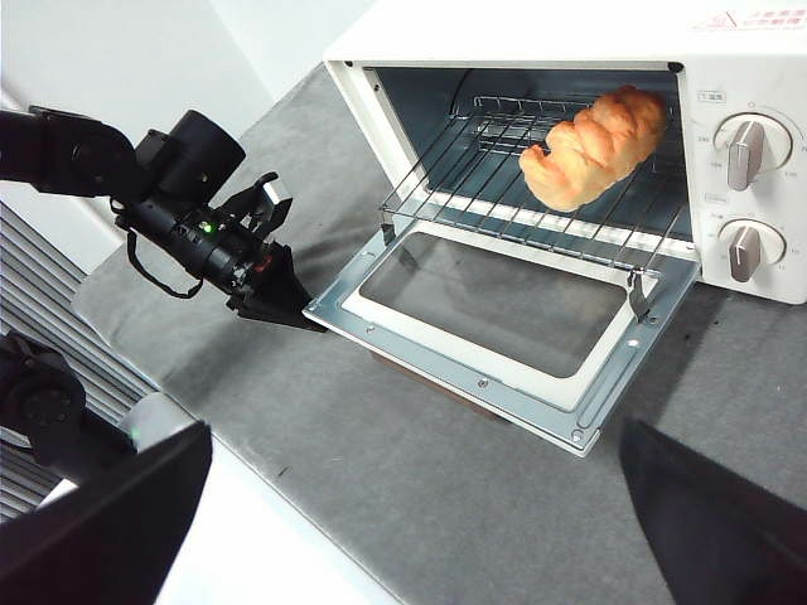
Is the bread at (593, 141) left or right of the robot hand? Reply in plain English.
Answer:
The answer is right.
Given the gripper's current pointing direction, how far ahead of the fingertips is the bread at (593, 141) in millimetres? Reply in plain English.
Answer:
Close to 299 millimetres.
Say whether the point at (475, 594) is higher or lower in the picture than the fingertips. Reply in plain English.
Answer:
The point at (475, 594) is lower in the picture.
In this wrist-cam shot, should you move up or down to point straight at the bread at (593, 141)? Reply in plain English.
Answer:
Shift up.
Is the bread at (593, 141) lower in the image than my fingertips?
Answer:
No.
